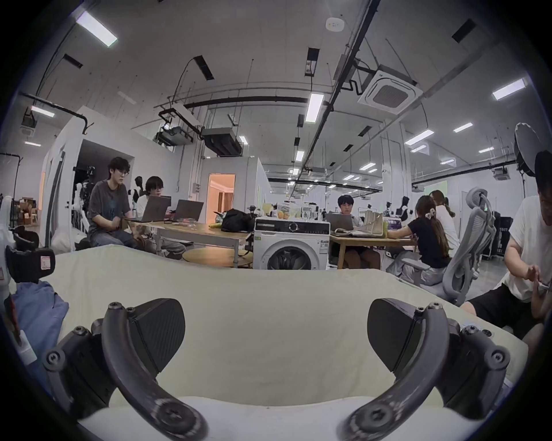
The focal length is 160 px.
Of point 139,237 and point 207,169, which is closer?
point 139,237

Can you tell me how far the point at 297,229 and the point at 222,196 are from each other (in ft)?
19.654

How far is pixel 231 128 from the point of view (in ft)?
15.213

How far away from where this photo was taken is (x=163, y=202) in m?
1.189

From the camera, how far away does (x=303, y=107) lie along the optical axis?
206.87 inches

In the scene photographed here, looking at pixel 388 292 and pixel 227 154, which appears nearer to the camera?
pixel 388 292

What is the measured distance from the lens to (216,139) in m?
4.812

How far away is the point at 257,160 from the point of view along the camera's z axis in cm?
624.0

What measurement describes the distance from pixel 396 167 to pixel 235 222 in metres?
6.576

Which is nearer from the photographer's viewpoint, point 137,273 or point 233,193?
point 137,273

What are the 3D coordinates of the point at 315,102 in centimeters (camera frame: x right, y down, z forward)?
(87.9, -263.0, 294.1)

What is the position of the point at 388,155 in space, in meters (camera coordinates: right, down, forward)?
(4.479, -2.606, 5.141)

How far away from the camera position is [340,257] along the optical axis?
49.59 inches

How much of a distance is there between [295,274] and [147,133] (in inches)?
255.03

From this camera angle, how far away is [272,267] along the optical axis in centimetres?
128.5

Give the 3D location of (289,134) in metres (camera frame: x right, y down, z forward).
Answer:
(0.596, -3.894, 6.702)

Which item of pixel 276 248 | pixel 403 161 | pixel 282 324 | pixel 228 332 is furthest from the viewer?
pixel 403 161

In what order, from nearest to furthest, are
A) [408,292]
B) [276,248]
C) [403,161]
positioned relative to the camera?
[408,292], [276,248], [403,161]

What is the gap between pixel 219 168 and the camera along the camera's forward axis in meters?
6.095

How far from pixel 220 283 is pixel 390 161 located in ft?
22.711

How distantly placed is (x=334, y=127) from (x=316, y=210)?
631.0cm

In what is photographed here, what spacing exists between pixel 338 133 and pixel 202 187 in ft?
20.691

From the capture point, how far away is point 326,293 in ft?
2.031
